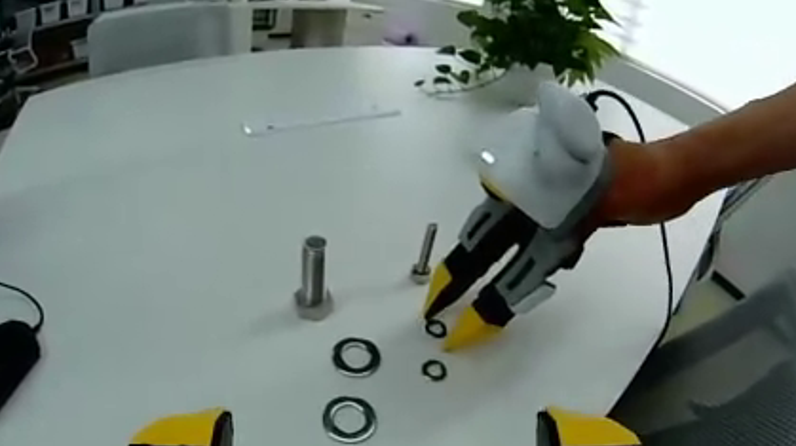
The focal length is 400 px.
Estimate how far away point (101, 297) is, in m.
0.30
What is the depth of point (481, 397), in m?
0.28
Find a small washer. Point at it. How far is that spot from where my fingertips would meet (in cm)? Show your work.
Where the fingertips would meet: pixel (385, 428), depth ≈ 11.6 cm
Small washer: pixel (350, 344), depth ≈ 30.4 cm
Ahead = object depth - fingertip depth = 30.4 - 11.6 = 18.8 cm
Right of the fingertips ≈ -2.2 cm
Down from the fingertips ≈ 2.2 cm
Distance = √(ahead² + right² + down²) = √(18.8² + (-2.2)² + 2.2²) = 19.1 cm
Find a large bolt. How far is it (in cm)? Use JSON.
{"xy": [312, 298], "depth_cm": 31.4}
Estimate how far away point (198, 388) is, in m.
0.25
